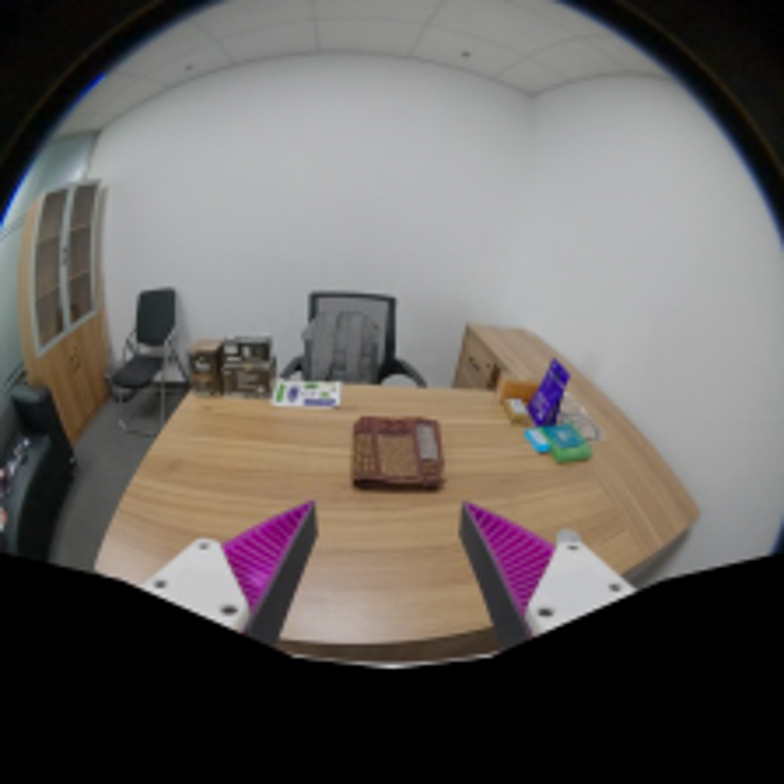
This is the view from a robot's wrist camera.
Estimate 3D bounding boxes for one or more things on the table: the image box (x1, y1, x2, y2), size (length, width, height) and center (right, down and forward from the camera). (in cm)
brown folded cloth bag: [354, 416, 444, 490], [19.3, 17.0, 4.7], [1.3, 13.5, 65.1] cm

